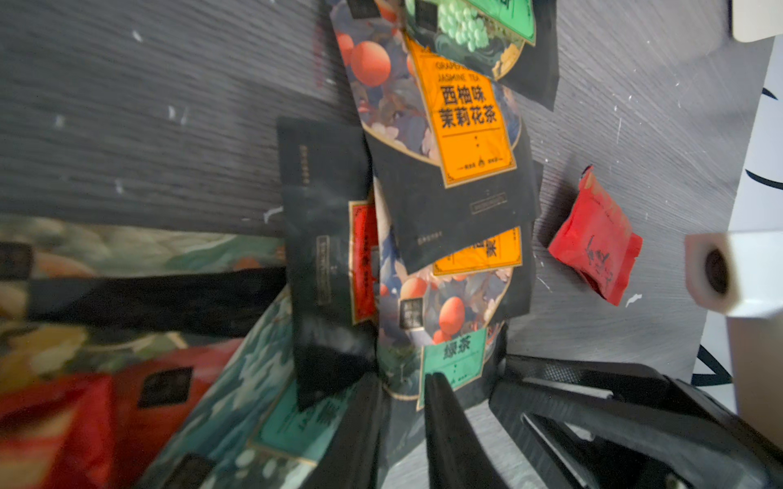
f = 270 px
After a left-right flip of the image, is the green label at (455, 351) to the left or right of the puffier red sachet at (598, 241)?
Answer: right
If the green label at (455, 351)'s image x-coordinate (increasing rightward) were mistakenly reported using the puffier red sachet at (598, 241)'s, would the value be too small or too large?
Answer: too large
